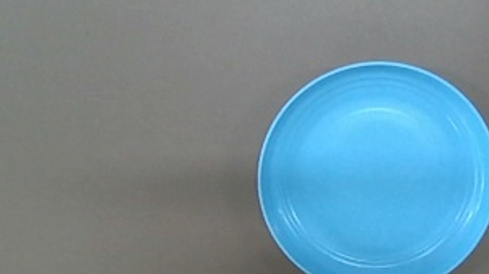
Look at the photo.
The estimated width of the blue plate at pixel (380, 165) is 7.7 inches.
